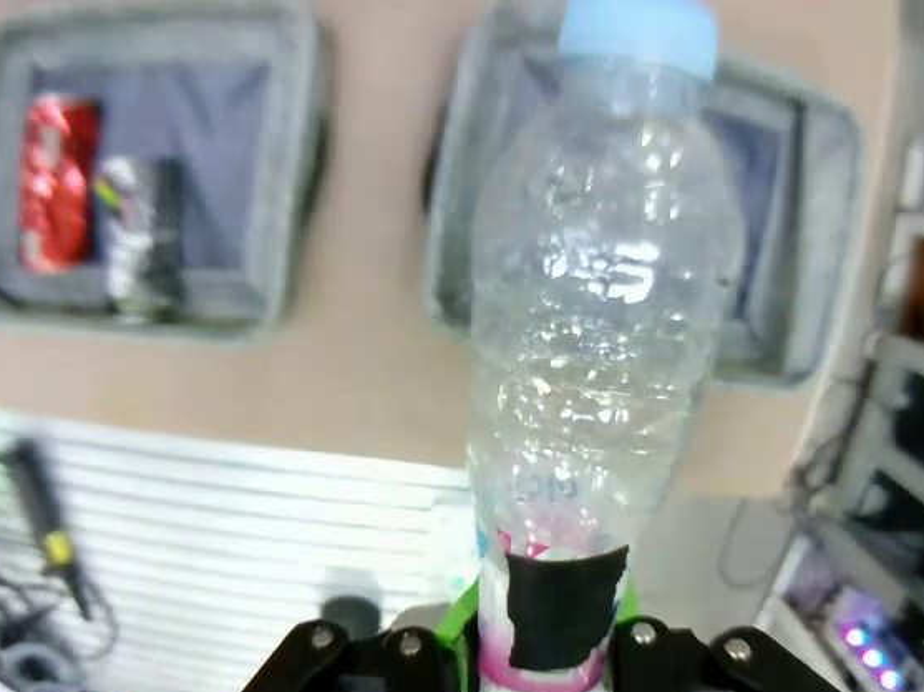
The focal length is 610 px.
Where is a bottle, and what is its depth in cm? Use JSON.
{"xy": [607, 223], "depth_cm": 8.2}
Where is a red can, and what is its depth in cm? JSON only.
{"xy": [63, 125], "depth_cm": 30.0}
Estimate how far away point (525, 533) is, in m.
0.097
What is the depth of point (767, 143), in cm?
41.1
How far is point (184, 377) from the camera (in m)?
0.425
